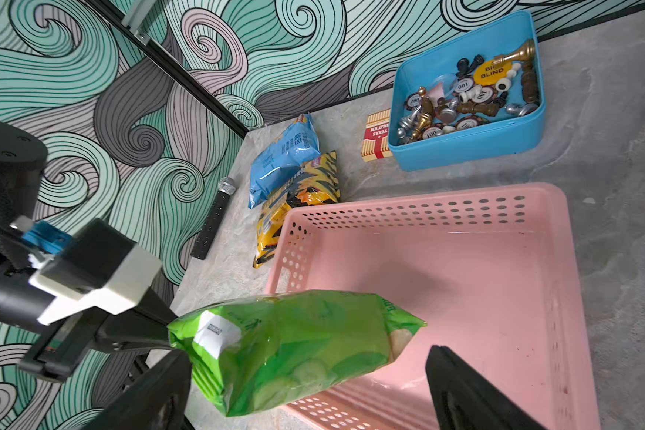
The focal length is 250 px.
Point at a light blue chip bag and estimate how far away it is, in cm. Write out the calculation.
Position in the image: (293, 148)
Endpoints: (250, 193), (314, 131)
Apparent span = sqrt((314 - 250)^2 + (193 - 131)^2) = 89 px
True span ≈ 19.2 cm
Depth = focal length * true span / apparent span = 250 * 19.2 / 89 = 53.9 cm
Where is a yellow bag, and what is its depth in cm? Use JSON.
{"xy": [310, 187], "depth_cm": 42.3}
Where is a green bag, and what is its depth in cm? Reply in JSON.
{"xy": [271, 349], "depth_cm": 15.7}
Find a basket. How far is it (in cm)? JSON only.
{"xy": [468, 256], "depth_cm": 30.7}
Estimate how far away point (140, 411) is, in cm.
7.2
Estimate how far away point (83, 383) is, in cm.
61.4
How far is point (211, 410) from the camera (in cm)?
46.3
